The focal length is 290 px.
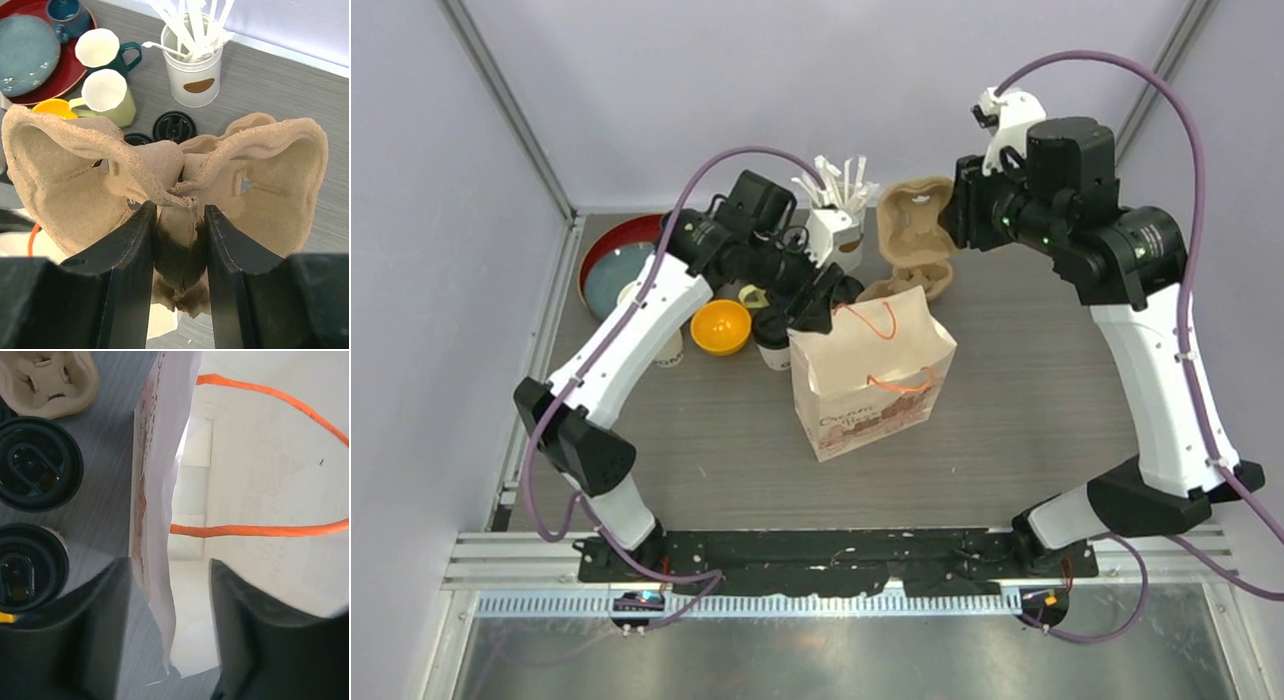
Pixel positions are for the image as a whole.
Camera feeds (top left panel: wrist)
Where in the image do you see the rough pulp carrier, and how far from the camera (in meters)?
(257, 189), 0.182 meters

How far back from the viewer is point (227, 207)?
0.184m

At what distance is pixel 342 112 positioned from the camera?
1.880ft

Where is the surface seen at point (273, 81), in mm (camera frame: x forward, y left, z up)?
(605, -213, 200)

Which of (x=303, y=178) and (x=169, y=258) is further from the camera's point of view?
(x=303, y=178)

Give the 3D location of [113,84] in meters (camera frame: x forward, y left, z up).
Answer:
(0.514, 0.110, 0.161)

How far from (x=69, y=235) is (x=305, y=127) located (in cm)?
14.2

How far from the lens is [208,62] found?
470 mm

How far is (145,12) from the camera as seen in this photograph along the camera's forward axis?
2.238ft

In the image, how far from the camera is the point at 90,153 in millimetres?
119

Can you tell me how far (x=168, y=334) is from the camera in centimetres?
51.3

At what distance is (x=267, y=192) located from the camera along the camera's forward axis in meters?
0.178

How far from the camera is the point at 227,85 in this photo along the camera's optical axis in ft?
2.012

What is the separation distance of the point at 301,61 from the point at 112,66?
1.325 ft

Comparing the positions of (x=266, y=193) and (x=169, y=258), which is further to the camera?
(x=266, y=193)

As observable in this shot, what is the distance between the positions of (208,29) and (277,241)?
0.426 metres

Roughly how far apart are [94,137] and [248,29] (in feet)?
2.121

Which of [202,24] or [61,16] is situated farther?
[61,16]
